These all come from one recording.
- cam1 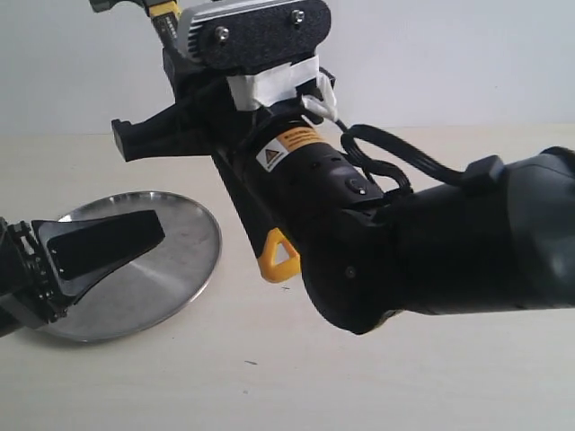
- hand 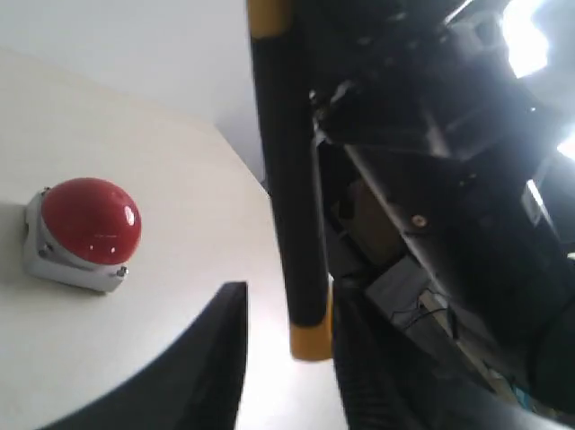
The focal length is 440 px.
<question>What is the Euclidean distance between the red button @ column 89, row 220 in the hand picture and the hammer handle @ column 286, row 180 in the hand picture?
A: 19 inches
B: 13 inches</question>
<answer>B</answer>
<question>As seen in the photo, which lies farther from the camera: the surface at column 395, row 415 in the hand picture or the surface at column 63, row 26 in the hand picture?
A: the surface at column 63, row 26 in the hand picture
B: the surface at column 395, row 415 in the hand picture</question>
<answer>A</answer>
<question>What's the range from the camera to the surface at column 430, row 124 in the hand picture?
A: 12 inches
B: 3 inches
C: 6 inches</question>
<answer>C</answer>
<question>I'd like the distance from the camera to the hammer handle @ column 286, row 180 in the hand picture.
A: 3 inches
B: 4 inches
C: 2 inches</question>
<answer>B</answer>
